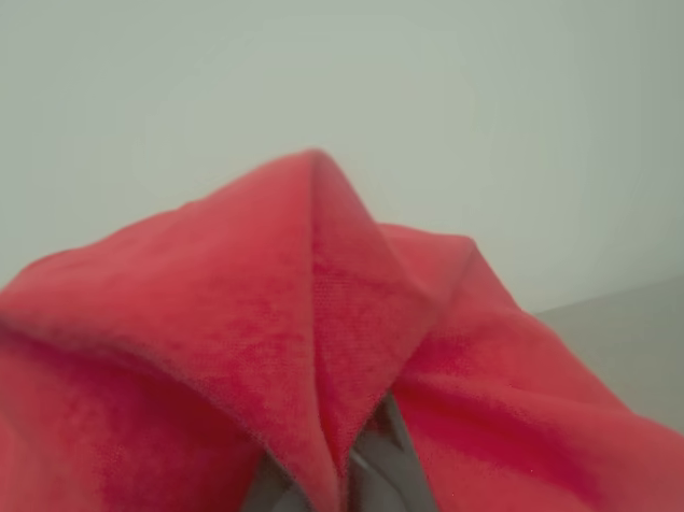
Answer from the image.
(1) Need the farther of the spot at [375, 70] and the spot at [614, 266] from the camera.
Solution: the spot at [614, 266]
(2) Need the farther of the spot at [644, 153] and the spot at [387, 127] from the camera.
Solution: the spot at [644, 153]
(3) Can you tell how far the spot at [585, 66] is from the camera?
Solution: 77.9 cm
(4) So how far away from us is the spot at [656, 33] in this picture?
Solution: 79.7 cm
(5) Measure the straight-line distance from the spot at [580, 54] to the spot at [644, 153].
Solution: 19.4 cm
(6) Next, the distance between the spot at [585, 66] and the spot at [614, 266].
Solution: 32.1 cm
